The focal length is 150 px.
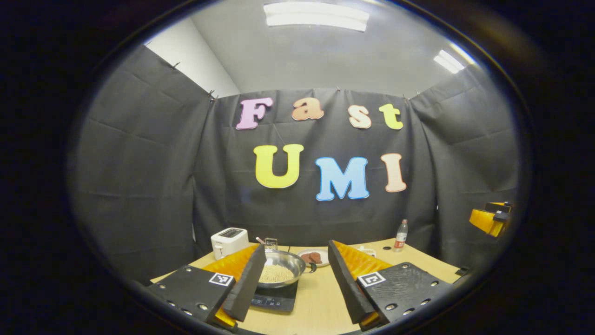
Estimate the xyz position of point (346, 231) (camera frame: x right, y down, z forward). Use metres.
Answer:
(0.340, 0.483, 0.921)

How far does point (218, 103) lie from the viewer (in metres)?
1.181

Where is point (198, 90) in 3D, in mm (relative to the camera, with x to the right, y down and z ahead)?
(-996, -919, 1025)

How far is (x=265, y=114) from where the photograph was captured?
3.640 ft

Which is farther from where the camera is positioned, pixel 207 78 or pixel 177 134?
pixel 207 78

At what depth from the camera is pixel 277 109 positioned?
1.112 metres

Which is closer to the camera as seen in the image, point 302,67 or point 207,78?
point 207,78

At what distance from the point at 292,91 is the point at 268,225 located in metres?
1.261

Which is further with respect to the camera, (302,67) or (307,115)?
(302,67)

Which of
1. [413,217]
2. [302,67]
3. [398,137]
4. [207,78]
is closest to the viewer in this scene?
[413,217]

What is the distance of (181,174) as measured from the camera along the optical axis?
84.7 centimetres

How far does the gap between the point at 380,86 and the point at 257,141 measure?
2.432m

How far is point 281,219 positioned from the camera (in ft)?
3.168

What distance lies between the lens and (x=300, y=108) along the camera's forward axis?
3.617 ft

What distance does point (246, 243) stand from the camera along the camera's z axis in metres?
0.744

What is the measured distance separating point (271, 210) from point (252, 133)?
66.3cm

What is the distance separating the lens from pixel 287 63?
5.841 ft

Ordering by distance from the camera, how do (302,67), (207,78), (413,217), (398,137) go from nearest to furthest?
(413,217) < (398,137) < (207,78) < (302,67)

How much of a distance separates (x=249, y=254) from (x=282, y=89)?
1406 mm

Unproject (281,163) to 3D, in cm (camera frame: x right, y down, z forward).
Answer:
(-11.1, -5.6, 102.6)

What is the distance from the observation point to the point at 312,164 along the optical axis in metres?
1.014

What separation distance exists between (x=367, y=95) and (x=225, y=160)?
137.7 cm

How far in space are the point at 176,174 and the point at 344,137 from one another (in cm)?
126.5
